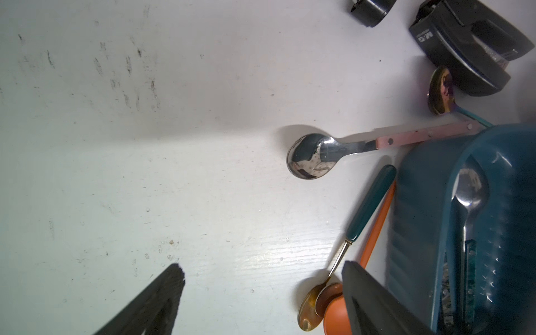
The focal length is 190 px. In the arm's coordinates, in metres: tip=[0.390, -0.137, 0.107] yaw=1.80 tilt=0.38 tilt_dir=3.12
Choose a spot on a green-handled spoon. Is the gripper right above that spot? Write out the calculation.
Green-handled spoon: pixel (310, 319)
Where the gripper would land: (256, 208)
Error right in the picture ≈ 0.056 m
Error up in the picture ≈ -0.117 m
Picture right, in the arm's axes = (cos(yaw), sin(yaw)) = (cos(1.80), sin(1.80)) = (-0.227, 0.974)
Picture up, in the arm's axes = (-sin(yaw), cos(yaw)) = (-0.974, -0.227)
Move = error right * picture right + error up * picture up = 0.056 * (-0.227, 0.974) + (-0.117) * (-0.974, -0.227) = (0.101, 0.081) m
New position = tip + move = (0.390, -0.137) + (0.101, 0.081) = (0.491, -0.056) m
Distance to move = sqrt(0.101^2 + 0.081^2) = 0.129 m
Lined up (within 0.02 m)? 0.129 >= 0.02, so no
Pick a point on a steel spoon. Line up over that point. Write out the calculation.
Steel spoon: pixel (442, 103)
Where the gripper would land: (256, 208)
Error right in the picture ≈ 0.186 m
Error up in the picture ≈ 0.097 m
Picture right, in the arm's axes = (cos(yaw), sin(yaw)) = (cos(1.80), sin(1.80)) = (-0.227, 0.974)
Picture up, in the arm's axes = (-sin(yaw), cos(yaw)) = (-0.974, -0.227)
Move = error right * picture right + error up * picture up = 0.186 * (-0.227, 0.974) + 0.097 * (-0.974, -0.227) = (-0.137, 0.159) m
New position = tip + move = (0.390, -0.137) + (-0.137, 0.159) = (0.253, 0.022) m
Distance to move = sqrt((-0.137)^2 + 0.159^2) = 0.210 m
Lined up before the move (within 0.02 m)? 0.210 >= 0.02, so no
